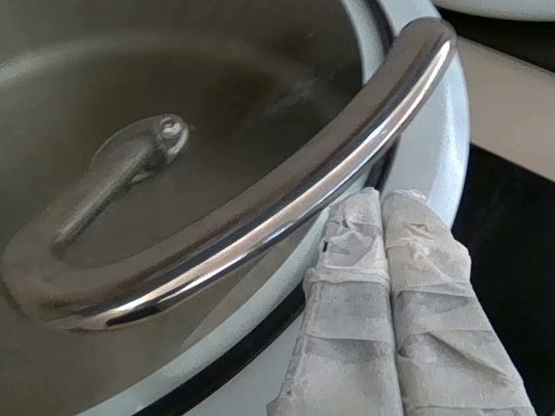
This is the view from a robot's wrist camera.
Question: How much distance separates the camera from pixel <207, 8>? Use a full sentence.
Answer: Pixel <207, 8> sits 346 mm from the camera.

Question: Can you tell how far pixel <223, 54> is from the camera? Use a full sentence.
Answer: Pixel <223, 54> has a depth from the camera of 352 mm.

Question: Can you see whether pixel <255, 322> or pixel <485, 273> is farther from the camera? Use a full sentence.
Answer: Ranking pixel <255, 322> and pixel <485, 273> by depth, the farther comes out as pixel <485, 273>.

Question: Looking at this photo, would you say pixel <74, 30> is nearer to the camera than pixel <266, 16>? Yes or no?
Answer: No

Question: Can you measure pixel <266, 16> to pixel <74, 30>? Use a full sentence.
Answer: distance from pixel <266, 16> to pixel <74, 30> is roughly 121 mm

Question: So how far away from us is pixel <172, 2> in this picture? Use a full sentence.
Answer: The camera's distance to pixel <172, 2> comes out to 354 mm.

